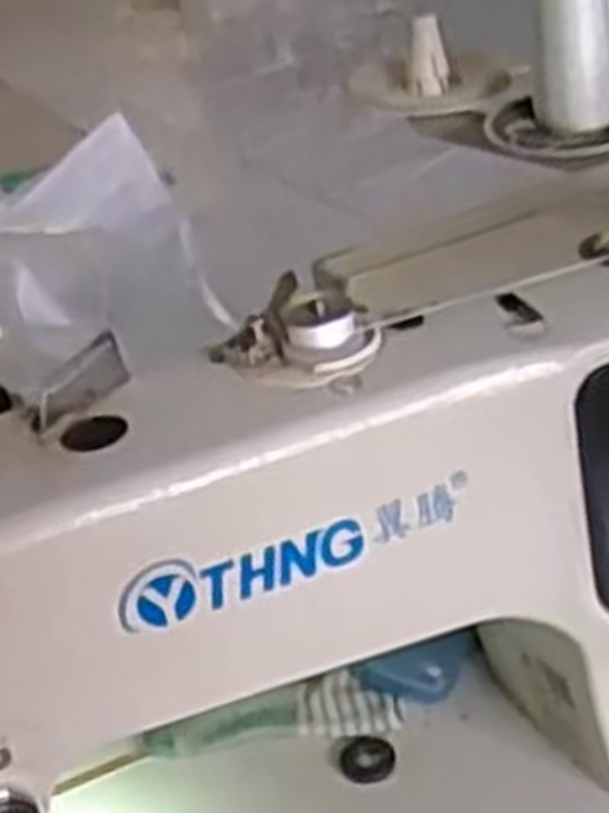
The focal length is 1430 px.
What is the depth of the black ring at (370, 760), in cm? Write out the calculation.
Opposite edges: (336, 760), (397, 760)
Actual size ≈ 2.7 cm
Size in the image = 397 − 336 = 61 px
Distance = focal length × actual size ÷ size in the image = 1430 × 2.7 ÷ 61 = 63.3 cm
